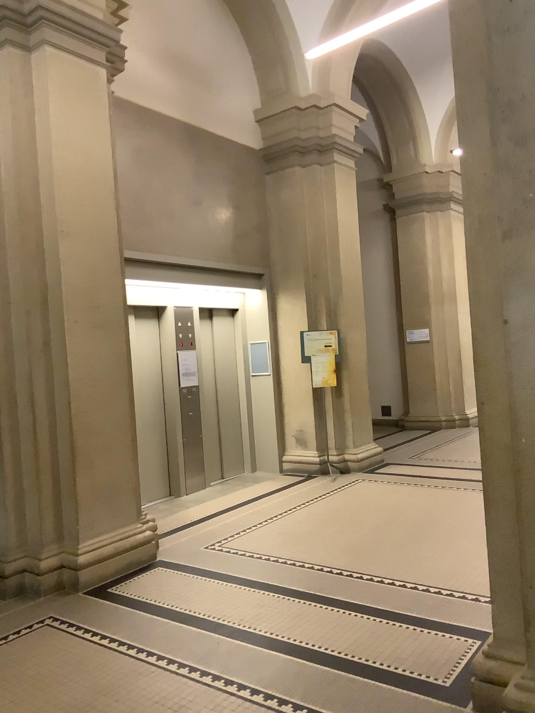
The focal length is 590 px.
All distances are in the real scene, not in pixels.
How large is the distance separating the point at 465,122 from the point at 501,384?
1085 millimetres

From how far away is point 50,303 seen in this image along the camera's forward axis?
4270 mm

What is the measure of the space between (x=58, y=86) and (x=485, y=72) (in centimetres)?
328

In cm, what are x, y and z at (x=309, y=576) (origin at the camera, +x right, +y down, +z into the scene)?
(29, 155, 404)

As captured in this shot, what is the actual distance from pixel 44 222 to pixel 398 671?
142 inches

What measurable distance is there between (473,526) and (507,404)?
2.72 meters

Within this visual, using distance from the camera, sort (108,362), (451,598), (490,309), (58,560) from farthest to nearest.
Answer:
1. (108,362)
2. (58,560)
3. (451,598)
4. (490,309)

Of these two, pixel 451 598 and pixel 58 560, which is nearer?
pixel 451 598

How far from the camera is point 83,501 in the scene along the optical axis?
440 centimetres

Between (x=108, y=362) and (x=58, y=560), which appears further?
(x=108, y=362)

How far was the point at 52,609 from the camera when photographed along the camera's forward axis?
382 cm

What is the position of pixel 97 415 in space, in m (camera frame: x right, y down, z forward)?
(-1.28, 0.50, 4.51)

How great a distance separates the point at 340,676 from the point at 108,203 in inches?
145

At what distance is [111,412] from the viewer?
4.58 metres

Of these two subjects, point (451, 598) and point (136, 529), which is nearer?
point (451, 598)

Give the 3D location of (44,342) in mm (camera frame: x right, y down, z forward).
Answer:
(-1612, -45, 4316)

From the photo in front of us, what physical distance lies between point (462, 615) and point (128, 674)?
5.98 ft

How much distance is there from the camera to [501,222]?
2.29 m

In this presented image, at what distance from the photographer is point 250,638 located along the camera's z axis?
10.7 ft

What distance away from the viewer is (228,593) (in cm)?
387

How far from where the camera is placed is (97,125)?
186 inches

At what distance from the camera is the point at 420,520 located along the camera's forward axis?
4.99m

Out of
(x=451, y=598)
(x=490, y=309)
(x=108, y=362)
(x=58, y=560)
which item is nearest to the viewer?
(x=490, y=309)
